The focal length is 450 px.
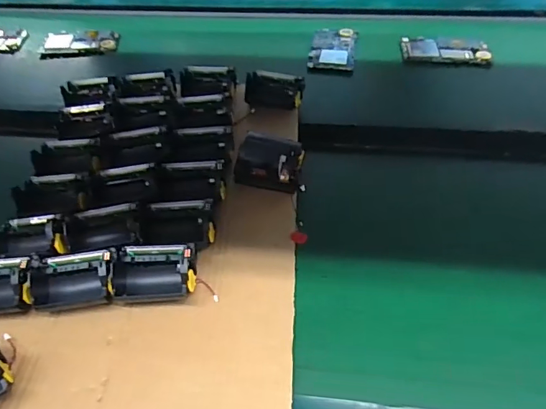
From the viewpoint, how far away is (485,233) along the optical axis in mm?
512

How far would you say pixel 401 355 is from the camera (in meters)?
0.38

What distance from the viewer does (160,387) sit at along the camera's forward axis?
1.141ft

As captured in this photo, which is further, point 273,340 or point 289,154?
point 289,154

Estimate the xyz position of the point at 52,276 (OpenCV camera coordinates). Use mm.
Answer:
(-204, 67, 400)

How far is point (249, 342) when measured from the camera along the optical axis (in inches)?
14.75

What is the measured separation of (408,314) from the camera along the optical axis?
1.343ft

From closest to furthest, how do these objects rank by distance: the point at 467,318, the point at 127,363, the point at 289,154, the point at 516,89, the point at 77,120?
1. the point at 127,363
2. the point at 467,318
3. the point at 289,154
4. the point at 77,120
5. the point at 516,89

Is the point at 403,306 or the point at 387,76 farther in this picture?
the point at 387,76

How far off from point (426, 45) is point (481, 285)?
1.356 feet

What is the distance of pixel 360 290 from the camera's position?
425 mm

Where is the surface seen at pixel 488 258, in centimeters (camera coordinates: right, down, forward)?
(23.0, 5.8, 50.6)

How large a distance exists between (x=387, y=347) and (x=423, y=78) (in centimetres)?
43.4

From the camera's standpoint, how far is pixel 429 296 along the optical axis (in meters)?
0.42

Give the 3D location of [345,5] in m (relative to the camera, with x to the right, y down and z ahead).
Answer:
(0.130, -0.362, 0.848)

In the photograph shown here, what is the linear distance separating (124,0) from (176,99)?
0.42 metres

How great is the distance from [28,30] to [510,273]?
2.570 feet

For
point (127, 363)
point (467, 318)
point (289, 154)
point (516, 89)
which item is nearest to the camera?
point (127, 363)

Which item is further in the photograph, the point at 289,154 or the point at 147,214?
the point at 289,154

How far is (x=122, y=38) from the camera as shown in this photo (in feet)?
2.35

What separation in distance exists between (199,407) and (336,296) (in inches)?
6.15

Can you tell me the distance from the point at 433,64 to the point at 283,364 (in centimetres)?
51.2

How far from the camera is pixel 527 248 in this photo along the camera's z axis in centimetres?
52.6
